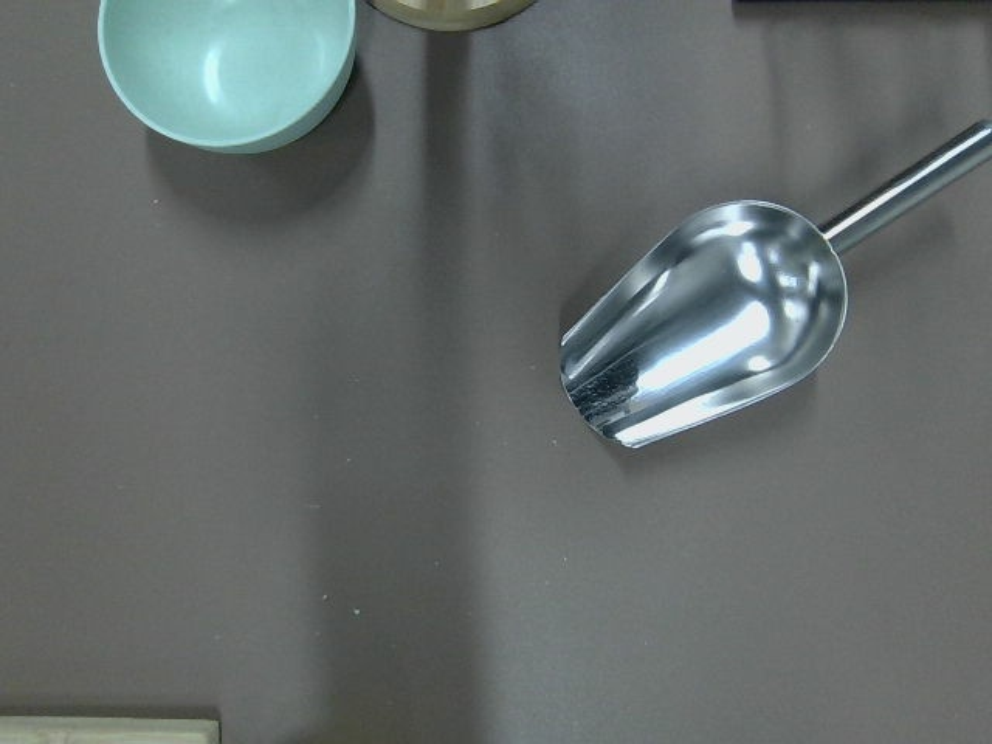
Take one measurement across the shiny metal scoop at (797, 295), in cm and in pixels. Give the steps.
Actual size ≈ 8.7 cm
Opposite edges: (750, 200), (827, 354)
Apparent size = sqrt((827 - 750)^2 + (354 - 200)^2) = 172 px
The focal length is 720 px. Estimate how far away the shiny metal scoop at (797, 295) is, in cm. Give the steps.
Distance from the camera = focal length * actual size / apparent size = 720 * 8.7 / 172 = 36.4 cm
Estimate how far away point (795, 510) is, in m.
0.386
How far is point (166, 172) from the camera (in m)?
0.422
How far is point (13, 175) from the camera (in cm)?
42.7
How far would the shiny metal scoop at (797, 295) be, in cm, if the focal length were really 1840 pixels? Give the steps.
Distance from the camera = focal length * actual size / apparent size = 1840 * 8.7 / 172 = 93.1 cm
